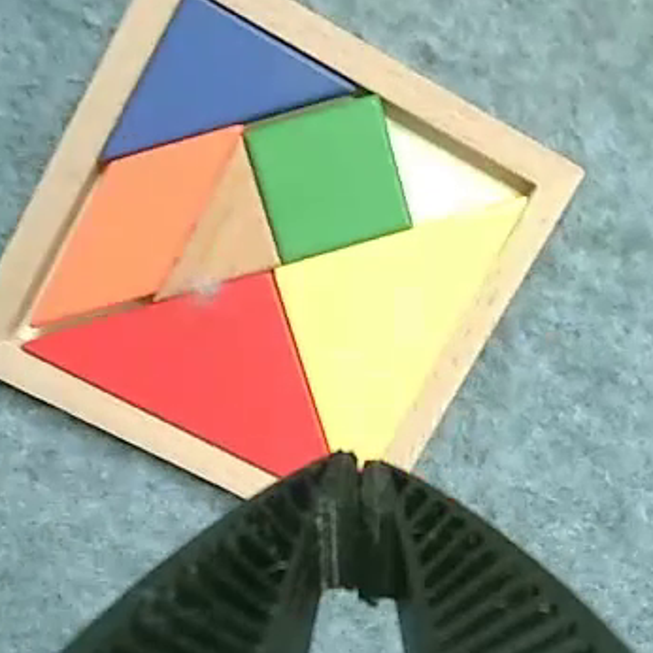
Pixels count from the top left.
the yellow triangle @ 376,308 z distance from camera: 22.5 cm
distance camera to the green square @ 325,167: 21.8 cm
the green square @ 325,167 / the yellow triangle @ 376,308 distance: 3.9 cm
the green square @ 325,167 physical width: 3.5 cm
